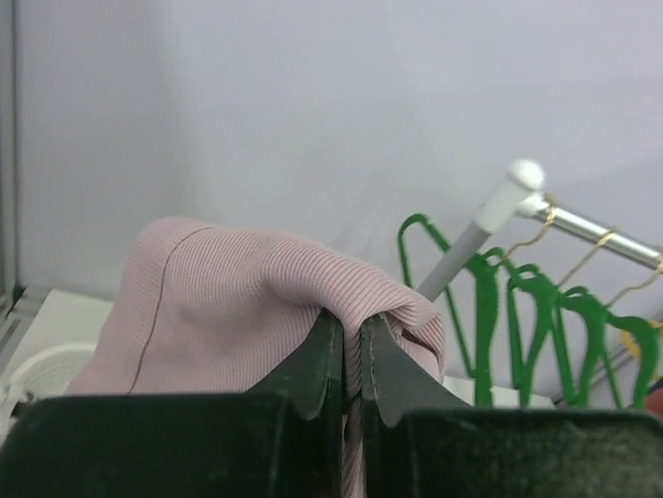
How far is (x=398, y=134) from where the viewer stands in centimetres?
60.4

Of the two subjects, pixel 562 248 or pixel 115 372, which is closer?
pixel 115 372

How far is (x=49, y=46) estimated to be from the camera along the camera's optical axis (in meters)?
0.527

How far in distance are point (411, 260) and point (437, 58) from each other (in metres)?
0.337

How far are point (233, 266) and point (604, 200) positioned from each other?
71.3cm

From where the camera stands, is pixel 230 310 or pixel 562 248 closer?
pixel 230 310

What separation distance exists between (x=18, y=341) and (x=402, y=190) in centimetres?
62.7

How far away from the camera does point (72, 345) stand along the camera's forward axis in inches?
23.85

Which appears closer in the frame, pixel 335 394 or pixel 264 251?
pixel 335 394

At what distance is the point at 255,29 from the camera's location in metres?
0.521

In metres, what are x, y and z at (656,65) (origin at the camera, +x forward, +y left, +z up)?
(0.547, -0.417, 0.236)

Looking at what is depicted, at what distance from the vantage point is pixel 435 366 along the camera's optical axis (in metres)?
0.147

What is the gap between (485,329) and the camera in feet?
1.272

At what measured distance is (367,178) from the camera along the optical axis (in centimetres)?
64.9

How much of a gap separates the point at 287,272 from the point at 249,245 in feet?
0.072

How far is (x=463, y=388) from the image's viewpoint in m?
0.965

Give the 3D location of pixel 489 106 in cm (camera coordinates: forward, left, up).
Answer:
(58.0, -21.0, 18.9)

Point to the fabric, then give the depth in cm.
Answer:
(232,312), 14.7 cm
